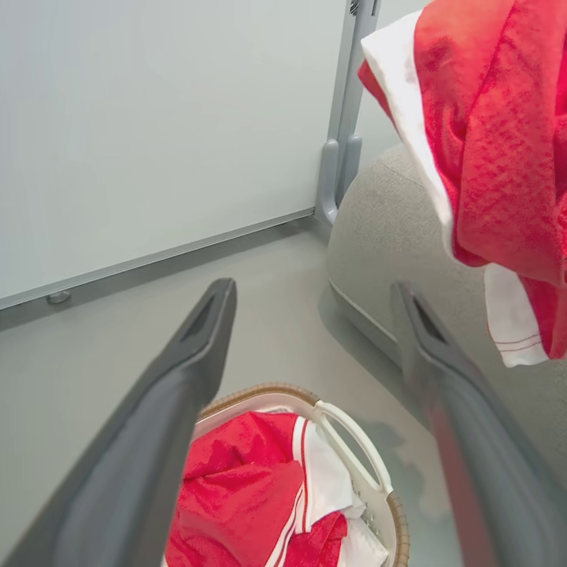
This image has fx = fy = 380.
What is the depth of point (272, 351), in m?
0.655
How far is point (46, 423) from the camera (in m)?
0.515
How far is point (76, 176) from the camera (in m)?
0.542
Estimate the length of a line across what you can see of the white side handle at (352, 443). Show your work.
Real span ≈ 11.0 cm
Edges: (316, 402), (392, 488)
Apparent span = √((392 − 316)² + (488 − 402)²) = 115 px
